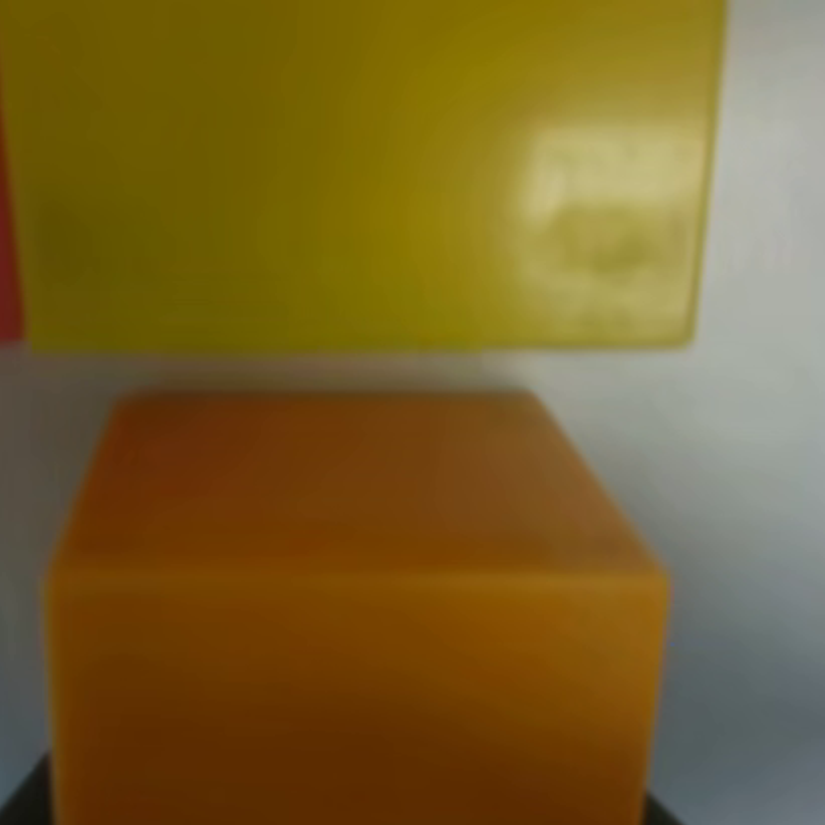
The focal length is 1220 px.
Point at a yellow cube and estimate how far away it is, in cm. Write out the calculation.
Position in the image: (350, 169)
Edges: (9, 177), (709, 177)
Size in pixels = 709 - 9 = 700 px
Real size ≈ 4.1 cm
Depth = focal length × real size / size in pixels = 1220 × 4.1 / 700 = 7.1 cm
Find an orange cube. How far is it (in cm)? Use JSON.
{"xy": [350, 665], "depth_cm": 7.9}
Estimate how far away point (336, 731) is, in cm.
8.1
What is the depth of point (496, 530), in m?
0.083
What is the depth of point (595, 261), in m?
0.073
